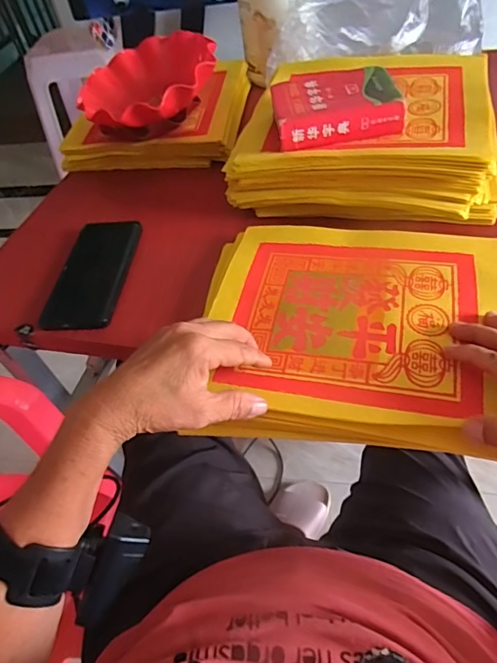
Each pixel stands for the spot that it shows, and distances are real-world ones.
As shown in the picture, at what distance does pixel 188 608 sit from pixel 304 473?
65.5 centimetres

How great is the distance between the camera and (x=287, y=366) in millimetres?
392

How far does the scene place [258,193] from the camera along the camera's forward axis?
52.6 centimetres

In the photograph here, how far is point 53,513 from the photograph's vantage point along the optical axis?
0.952 ft

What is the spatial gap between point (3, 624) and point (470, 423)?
1.031 ft

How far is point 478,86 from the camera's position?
539 mm

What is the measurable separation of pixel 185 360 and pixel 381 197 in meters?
0.308

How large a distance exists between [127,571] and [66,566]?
0.048m

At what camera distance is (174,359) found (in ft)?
1.042

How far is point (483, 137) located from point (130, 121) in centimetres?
40.9

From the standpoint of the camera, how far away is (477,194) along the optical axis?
0.470 metres

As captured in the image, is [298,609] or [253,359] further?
[253,359]

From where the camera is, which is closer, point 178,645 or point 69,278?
point 178,645

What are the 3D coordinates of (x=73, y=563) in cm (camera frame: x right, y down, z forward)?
(-11.6, 15.3, 30.9)

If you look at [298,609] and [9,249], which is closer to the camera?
[298,609]

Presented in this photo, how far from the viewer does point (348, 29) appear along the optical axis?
750 millimetres

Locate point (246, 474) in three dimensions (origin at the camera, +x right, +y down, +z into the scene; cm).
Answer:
(-0.2, 17.1, 56.2)

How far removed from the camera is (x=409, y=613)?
313 mm

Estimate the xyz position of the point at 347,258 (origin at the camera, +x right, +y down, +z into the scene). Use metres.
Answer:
(0.099, -0.073, 0.467)

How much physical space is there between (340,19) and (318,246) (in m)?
0.456

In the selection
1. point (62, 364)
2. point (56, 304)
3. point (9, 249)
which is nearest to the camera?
point (56, 304)

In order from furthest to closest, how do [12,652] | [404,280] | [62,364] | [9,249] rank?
1. [62,364]
2. [9,249]
3. [404,280]
4. [12,652]

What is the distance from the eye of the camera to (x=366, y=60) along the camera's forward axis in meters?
0.619
